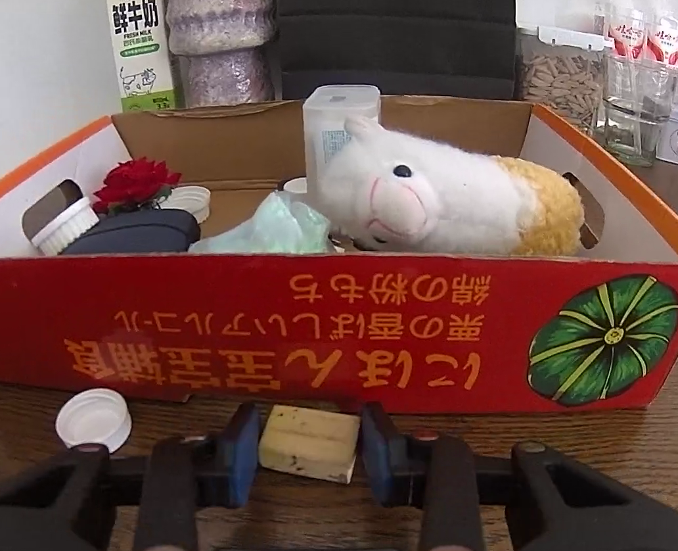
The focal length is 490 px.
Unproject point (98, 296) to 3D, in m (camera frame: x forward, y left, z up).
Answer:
(0.150, 0.080, -0.006)

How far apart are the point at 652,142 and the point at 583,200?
29.8cm

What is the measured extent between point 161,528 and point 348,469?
87 millimetres

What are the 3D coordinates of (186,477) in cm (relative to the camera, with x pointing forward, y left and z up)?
(7.5, 2.5, -3.4)

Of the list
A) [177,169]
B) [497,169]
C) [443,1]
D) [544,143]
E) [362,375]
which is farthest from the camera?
[443,1]

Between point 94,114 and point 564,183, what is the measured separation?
2.370 feet

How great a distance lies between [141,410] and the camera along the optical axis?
0.591 feet

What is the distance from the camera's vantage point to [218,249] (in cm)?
18.6

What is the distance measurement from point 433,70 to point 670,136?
286mm

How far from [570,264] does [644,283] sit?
30 millimetres

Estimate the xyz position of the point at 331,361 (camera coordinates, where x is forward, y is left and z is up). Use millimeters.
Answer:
(161, 2, -29)

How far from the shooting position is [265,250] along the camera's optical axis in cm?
17.8

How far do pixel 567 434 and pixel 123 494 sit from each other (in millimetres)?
154

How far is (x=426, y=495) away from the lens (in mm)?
74

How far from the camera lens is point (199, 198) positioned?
1.058 ft

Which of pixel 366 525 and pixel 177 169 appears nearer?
pixel 366 525

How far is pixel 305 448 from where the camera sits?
0.138 meters

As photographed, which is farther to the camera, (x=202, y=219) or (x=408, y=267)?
(x=202, y=219)

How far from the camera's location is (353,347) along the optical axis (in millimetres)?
157

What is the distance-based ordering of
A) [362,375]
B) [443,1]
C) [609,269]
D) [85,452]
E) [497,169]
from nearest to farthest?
[85,452] < [609,269] < [362,375] < [497,169] < [443,1]

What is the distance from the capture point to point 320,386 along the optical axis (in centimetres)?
16.9

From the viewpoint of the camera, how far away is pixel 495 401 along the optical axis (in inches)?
6.64
